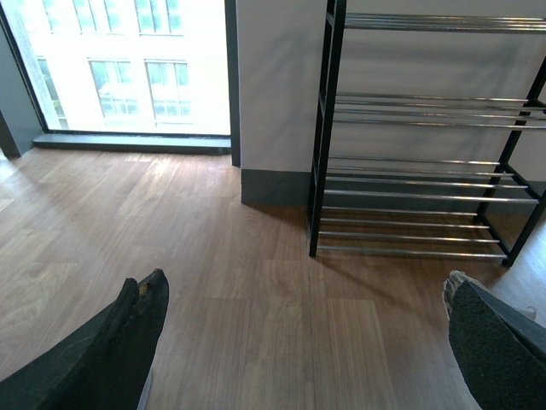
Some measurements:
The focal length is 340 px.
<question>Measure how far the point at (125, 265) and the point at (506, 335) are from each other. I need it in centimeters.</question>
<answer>85.7 cm</answer>
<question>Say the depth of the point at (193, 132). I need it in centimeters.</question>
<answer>153.4 cm</answer>
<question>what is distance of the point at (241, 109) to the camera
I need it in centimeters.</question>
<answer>87.2 cm</answer>
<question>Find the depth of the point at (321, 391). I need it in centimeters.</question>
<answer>58.1 cm</answer>
